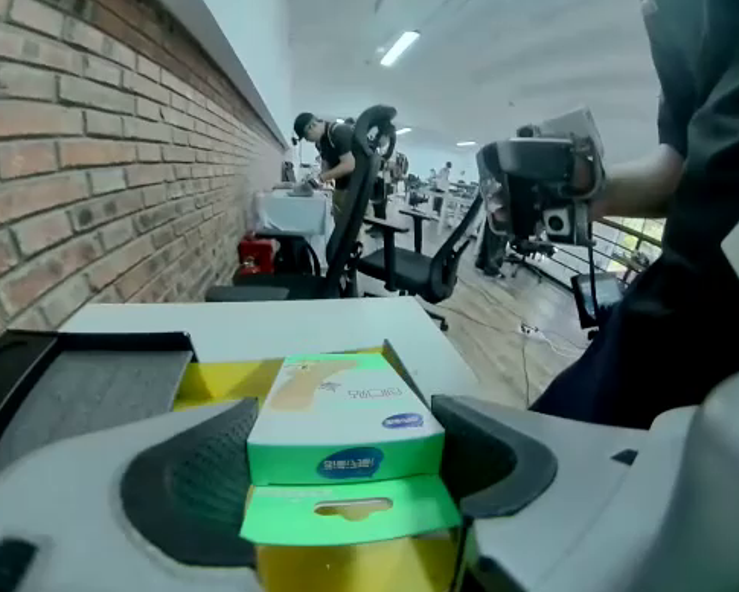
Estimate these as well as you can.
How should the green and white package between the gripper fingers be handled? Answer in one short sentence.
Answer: Grip it gently by its sides so the thin packaging isn't crushed.
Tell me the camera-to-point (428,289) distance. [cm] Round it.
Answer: 133 cm
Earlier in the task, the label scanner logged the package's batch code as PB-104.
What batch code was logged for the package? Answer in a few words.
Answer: Batch code PB-104
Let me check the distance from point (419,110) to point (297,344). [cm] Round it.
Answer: 545 cm
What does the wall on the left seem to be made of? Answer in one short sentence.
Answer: It seems to be made of bricks.
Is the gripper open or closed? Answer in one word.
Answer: Open
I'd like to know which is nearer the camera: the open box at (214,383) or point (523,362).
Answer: the open box at (214,383)
